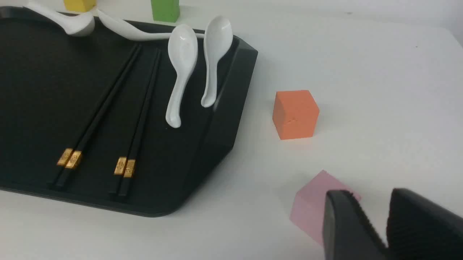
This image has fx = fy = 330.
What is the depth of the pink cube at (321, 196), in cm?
26.5
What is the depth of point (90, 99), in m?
0.35
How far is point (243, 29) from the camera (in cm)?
49.6
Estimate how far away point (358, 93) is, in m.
0.40
